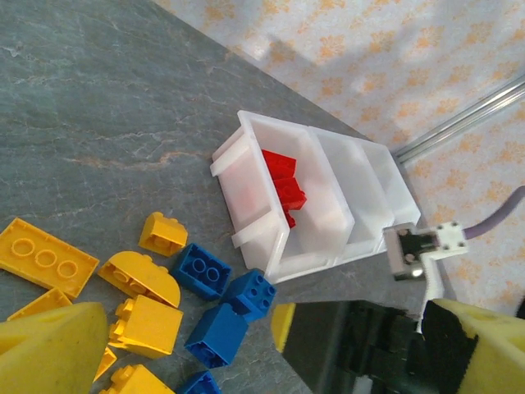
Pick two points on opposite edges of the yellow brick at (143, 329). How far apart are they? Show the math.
Physical size: about 4.1 cm
Edge pixels: (136, 353), (153, 300)
Size in pixels = sqrt((153 - 136)^2 + (353 - 300)^2) = 56 px
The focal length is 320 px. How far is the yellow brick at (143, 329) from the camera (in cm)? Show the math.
Distance = focal length * physical size / size in pixels = 320 * 4.1 / 56 = 23.4 cm
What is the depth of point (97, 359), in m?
0.09
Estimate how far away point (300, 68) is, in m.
0.64
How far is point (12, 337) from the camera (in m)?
0.07
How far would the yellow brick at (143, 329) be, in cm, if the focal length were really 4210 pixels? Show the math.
Distance = focal length * physical size / size in pixels = 4210 * 4.1 / 56 = 308.2 cm
